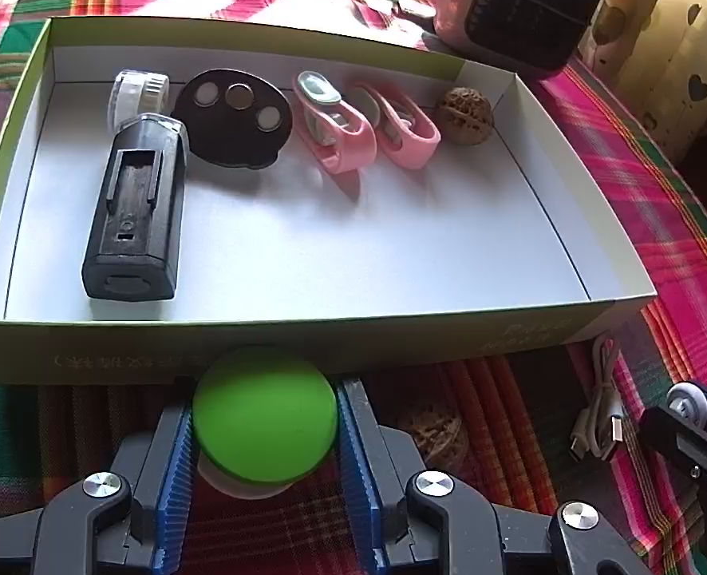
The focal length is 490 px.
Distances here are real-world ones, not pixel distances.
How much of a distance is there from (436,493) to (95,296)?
0.358ft

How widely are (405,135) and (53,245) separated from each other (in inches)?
5.89

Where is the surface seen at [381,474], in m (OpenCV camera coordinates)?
(0.006, 0.034, 0.085)

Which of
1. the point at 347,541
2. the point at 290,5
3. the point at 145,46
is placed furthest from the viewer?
the point at 290,5

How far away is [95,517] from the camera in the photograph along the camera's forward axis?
0.066m

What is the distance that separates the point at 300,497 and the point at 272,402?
40 mm

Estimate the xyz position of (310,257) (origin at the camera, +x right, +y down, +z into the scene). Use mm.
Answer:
(-15, -11, 173)

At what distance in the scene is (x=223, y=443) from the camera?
0.321ft

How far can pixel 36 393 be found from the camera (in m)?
0.114

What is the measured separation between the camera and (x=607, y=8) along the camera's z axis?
0.426 meters

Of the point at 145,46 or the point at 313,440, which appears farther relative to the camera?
the point at 145,46

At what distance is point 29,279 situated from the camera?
0.128 meters

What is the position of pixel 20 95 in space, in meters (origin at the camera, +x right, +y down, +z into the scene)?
(-0.108, -0.064, 0.126)

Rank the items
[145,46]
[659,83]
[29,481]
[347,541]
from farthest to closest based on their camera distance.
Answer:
[659,83]
[145,46]
[347,541]
[29,481]

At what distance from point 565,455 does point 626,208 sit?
0.648ft

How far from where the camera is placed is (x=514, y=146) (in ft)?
0.854

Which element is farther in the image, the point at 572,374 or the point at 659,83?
the point at 659,83

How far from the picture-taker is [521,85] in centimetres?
24.8

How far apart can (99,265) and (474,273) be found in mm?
143

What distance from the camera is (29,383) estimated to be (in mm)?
115

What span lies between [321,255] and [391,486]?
4.18 inches

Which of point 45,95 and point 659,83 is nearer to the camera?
point 45,95

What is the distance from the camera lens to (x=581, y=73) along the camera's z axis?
0.433 m
